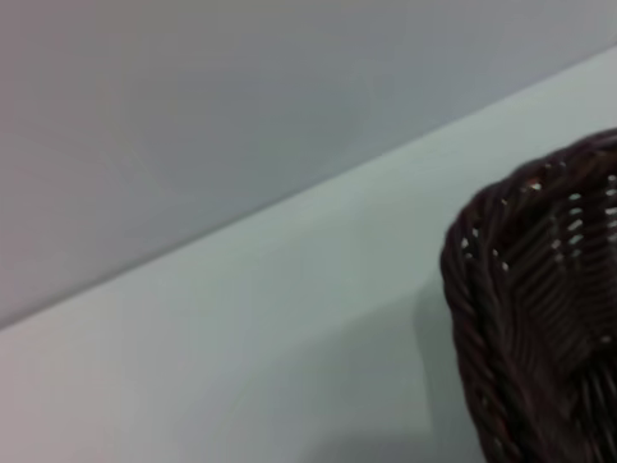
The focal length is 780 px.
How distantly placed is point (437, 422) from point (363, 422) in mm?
36

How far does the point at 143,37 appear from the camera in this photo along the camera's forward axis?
0.331 metres

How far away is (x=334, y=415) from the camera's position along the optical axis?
38.8 cm

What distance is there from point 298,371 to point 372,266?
0.240 ft

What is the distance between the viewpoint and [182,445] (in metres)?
0.395

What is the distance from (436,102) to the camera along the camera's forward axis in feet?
1.488

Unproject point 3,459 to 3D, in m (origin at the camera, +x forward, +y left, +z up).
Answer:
(0.413, 0.160, -0.120)

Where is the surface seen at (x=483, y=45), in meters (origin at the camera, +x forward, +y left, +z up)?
(0.427, -0.095, 0.101)

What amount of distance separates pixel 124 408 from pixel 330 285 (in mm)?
128

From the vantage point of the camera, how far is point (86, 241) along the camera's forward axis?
0.429 m

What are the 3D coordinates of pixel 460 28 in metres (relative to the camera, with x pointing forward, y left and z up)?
(0.409, -0.079, 0.105)

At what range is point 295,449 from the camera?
0.381 metres

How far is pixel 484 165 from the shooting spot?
0.455 m

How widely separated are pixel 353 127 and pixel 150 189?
118 millimetres

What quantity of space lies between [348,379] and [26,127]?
0.194m

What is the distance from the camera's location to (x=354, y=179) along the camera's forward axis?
470mm

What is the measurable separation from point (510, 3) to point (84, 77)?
217mm

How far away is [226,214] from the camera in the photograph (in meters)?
0.459
